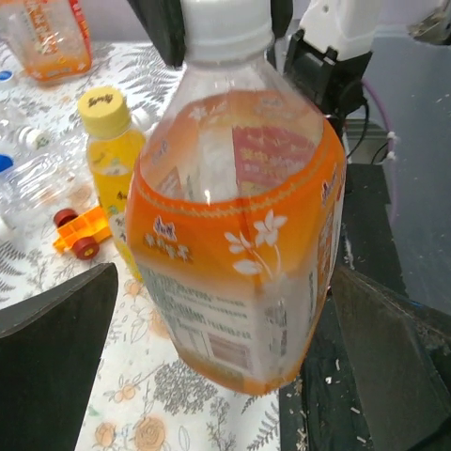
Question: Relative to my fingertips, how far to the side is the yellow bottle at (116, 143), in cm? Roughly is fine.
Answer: 7 cm to the left

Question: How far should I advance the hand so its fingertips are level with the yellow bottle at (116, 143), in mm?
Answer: 115 mm

